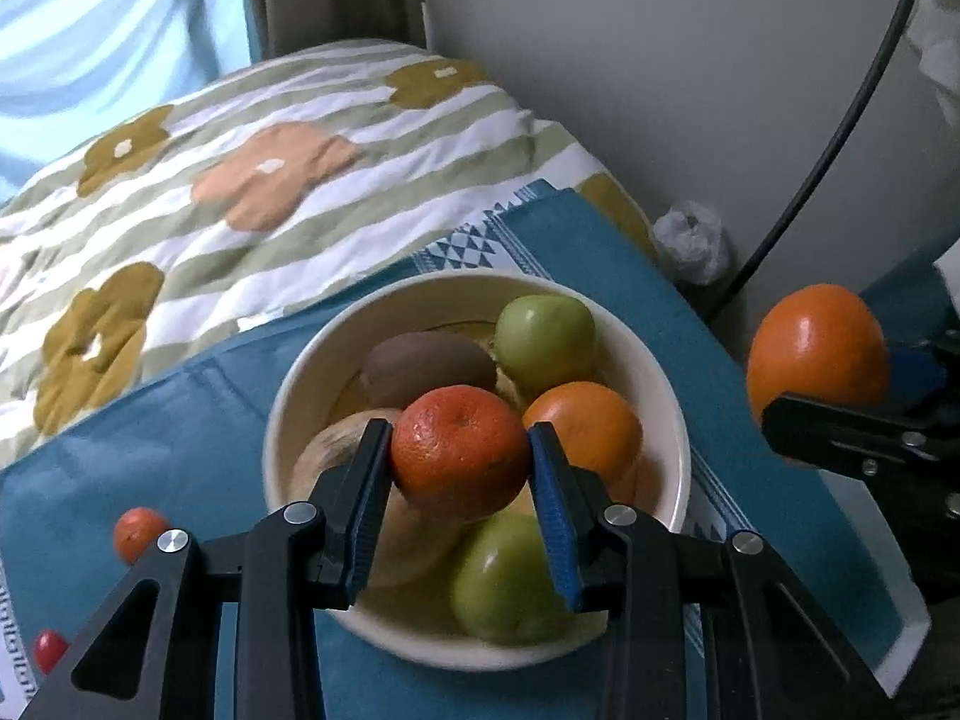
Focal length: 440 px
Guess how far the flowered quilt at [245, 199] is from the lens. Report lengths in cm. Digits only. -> 60.6
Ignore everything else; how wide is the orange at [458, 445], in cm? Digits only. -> 3.4
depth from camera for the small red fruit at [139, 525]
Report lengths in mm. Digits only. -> 155
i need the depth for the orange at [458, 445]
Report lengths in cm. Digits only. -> 10.1
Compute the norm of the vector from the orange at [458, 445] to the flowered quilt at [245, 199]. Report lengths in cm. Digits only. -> 64.5
